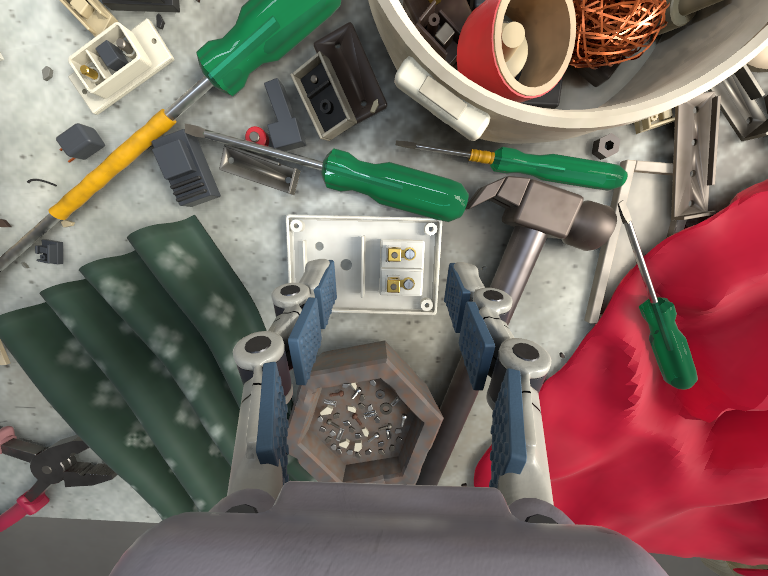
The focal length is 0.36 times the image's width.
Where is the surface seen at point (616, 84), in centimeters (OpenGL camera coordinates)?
(13.4, 11.8, -17.4)

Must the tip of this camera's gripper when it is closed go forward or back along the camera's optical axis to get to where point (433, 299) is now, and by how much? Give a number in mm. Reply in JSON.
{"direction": "forward", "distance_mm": 66}

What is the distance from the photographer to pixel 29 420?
23.4cm

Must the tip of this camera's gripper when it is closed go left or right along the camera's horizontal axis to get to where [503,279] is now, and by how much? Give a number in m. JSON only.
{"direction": "right", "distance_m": 0.071}

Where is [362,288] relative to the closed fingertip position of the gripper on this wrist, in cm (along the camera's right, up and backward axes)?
(-1.7, 0.4, -5.3)

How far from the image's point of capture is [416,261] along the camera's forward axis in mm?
190

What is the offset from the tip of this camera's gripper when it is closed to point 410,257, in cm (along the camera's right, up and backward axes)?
(1.3, 2.3, -4.7)

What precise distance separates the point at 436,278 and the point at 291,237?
9.9 centimetres

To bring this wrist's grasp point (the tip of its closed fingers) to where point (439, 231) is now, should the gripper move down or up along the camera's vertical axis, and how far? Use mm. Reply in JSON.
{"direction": "up", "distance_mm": 41}

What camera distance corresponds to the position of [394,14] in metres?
0.115

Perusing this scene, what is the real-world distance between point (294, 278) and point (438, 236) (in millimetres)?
100

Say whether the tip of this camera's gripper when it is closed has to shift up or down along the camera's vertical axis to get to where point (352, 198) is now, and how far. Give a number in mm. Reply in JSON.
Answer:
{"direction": "up", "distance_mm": 63}

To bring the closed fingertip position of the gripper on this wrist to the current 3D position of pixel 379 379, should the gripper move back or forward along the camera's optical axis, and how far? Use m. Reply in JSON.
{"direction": "forward", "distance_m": 0.051}

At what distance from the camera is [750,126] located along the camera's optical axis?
0.598ft

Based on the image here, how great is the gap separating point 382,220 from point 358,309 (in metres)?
0.062

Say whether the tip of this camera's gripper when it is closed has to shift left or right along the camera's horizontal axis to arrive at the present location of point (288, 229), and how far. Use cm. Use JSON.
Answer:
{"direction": "left", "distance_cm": 6.5}

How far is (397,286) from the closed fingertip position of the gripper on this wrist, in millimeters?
43

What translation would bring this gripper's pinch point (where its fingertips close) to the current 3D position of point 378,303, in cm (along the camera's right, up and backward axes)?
(-0.7, -0.6, -6.9)

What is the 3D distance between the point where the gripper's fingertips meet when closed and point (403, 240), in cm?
6.0

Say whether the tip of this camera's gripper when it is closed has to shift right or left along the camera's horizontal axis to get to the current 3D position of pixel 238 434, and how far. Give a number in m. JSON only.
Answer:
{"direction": "left", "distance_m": 0.040}
